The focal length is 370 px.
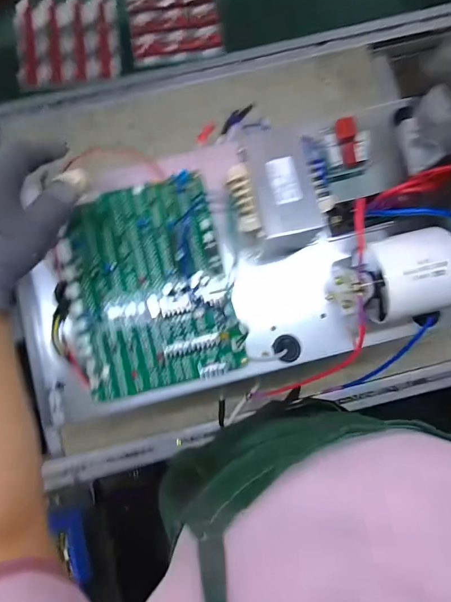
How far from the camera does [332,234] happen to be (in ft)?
1.33

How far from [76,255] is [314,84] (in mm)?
576

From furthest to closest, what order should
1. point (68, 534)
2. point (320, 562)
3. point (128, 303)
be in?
1. point (68, 534)
2. point (128, 303)
3. point (320, 562)

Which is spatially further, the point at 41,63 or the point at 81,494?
the point at 41,63

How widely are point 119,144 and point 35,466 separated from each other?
22.33 inches

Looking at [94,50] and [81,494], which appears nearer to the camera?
[81,494]

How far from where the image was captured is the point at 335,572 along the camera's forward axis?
180mm

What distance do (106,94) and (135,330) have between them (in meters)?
0.53

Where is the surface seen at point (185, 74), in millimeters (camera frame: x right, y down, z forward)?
(-75, -417, 680)

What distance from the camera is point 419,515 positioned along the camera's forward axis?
0.642 feet

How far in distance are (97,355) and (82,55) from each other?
0.61 metres

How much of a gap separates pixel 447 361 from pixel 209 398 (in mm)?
426

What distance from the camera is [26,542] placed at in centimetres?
27.0

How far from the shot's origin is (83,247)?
38.0 centimetres

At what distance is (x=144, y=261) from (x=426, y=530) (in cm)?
31.2

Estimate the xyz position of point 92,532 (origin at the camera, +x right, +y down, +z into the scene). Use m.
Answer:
(-0.211, 0.367, 0.581)

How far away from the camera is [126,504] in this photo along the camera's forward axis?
63.4cm

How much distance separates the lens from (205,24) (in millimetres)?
687

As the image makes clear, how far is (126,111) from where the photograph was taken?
2.204ft

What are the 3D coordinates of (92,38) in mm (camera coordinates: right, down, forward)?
(-247, -486, 680)

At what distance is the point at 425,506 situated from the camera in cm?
20.0

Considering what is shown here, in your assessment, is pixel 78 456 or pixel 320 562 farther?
pixel 78 456

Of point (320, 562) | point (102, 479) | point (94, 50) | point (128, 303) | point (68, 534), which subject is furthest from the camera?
point (94, 50)
